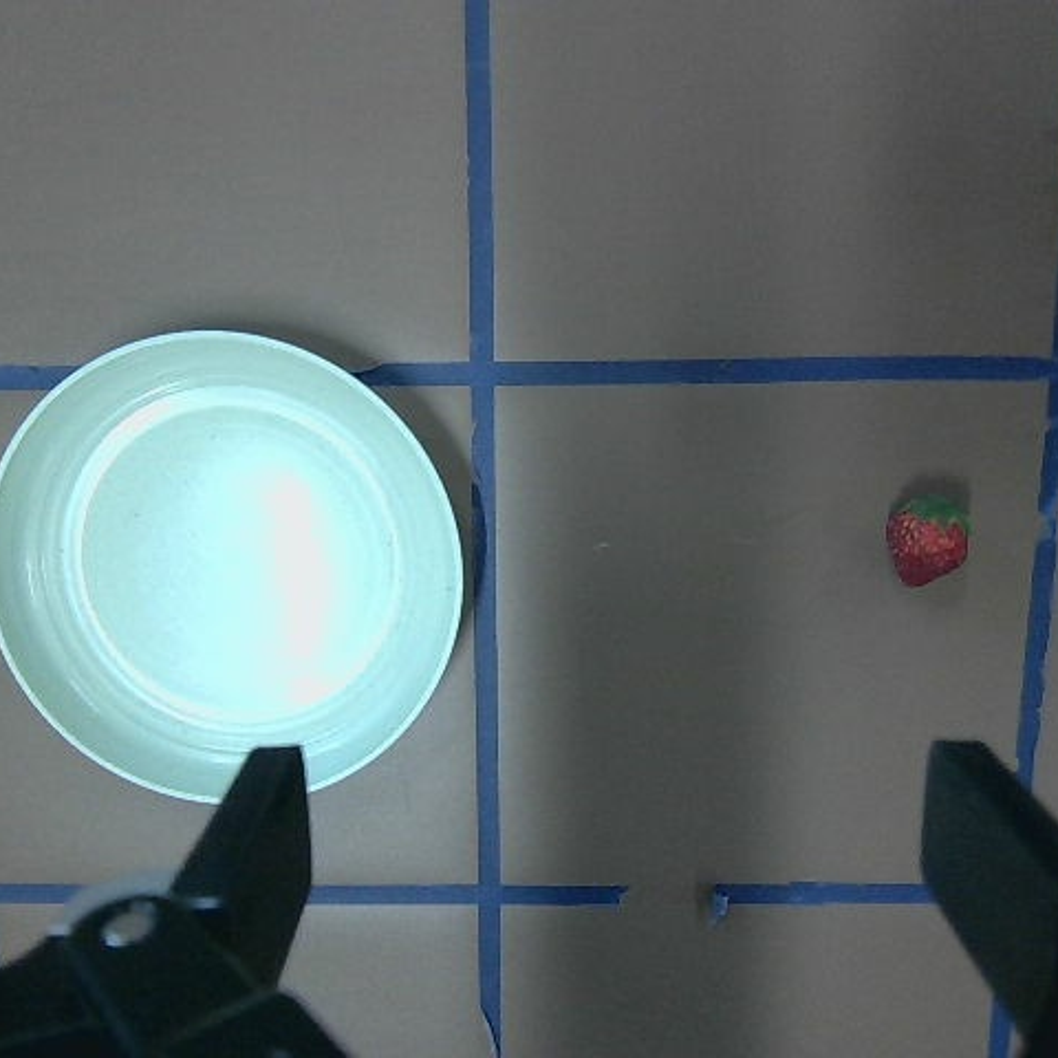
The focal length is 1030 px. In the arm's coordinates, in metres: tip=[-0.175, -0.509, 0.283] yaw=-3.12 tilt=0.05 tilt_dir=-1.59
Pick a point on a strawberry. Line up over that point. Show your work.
Strawberry: pixel (926, 534)
Going straight down, the gripper lands at: (581, 511)
Error right in the picture ≈ 0.136 m
Error up in the picture ≈ -0.007 m
Picture right, in the arm's axes = (cos(yaw), sin(yaw)) = (cos(-3.12), sin(-3.12)) = (-1.000, -0.022)
Picture up, in the arm's axes = (-sin(yaw), cos(yaw)) = (0.022, -1.000)
Move = error right × picture right + error up × picture up = 0.136 × (-1.000, -0.022) + (-0.007) × (0.022, -1.000) = (-0.136, 0.004) m
New position = tip + move = (-0.175, -0.509) + (-0.136, 0.004) = (-0.311, -0.505) m
Distance to move = √((-0.136)² + 0.004²) = 0.136 m
Already lined up (within 0.02 m)? 0.136 ≥ 0.02, so no
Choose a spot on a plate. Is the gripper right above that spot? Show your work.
Plate: pixel (225, 567)
Going straight down, the gripper lands at: (581, 511)
Error right in the picture ≈ -0.150 m
Error up in the picture ≈ -0.021 m
Picture right, in the arm's axes = (cos(yaw), sin(yaw)) = (cos(-3.12), sin(-3.12)) = (-1.000, -0.022)
Picture up, in the arm's axes = (-sin(yaw), cos(yaw)) = (0.022, -1.000)
Move = error right × picture right + error up × picture up = -0.150 × (-1.000, -0.022) + (-0.021) × (0.022, -1.000) = (0.150, 0.024) m
New position = tip + move = (-0.175, -0.509) + (0.150, 0.024) = (-0.025, -0.485) m
Distance to move = √(0.150² + 0.024²) = 0.152 m
Lined up (within 0.02 m)? 0.152 ≥ 0.02, so no
